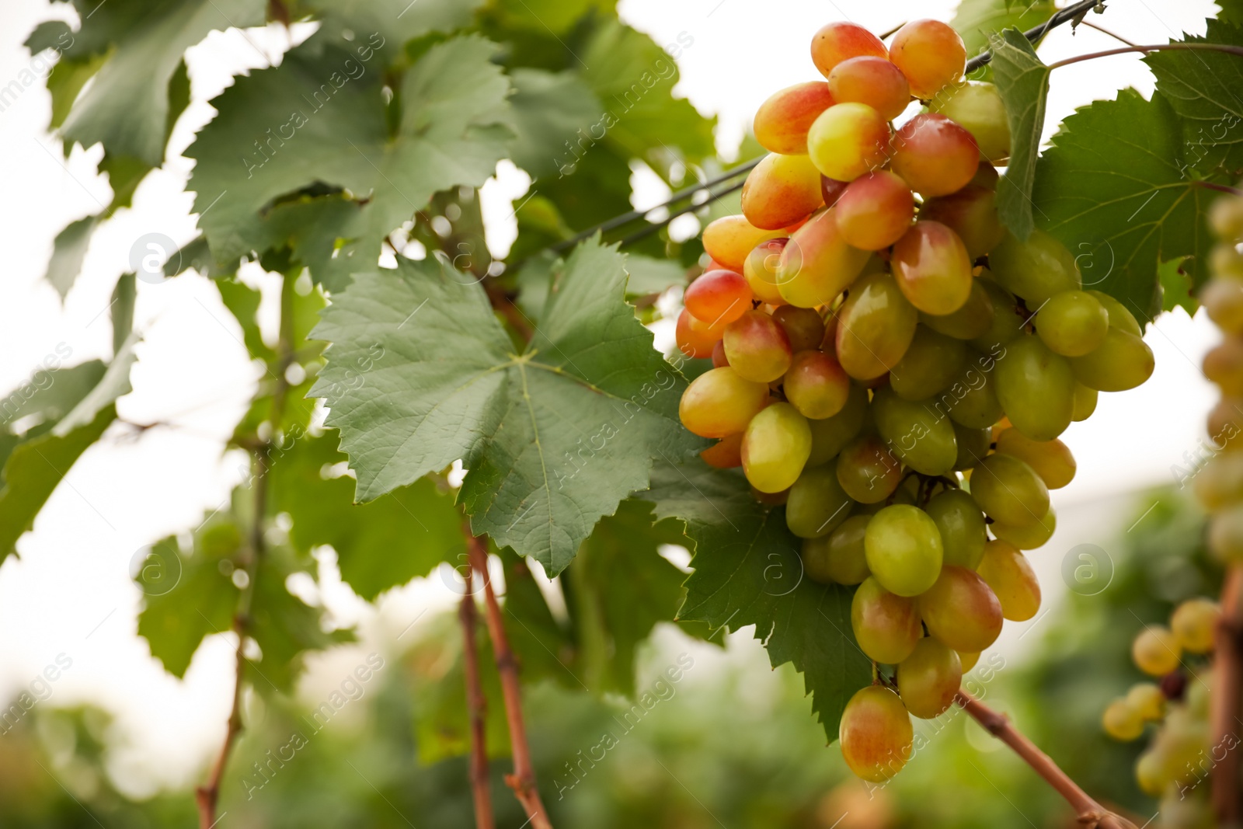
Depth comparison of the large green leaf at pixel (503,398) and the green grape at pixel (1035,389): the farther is the large green leaf.
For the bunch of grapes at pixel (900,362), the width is 147 mm.
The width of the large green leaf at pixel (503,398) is 93 mm.
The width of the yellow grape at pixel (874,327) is 20 mm.
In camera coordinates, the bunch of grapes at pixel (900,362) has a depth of 283 mm.
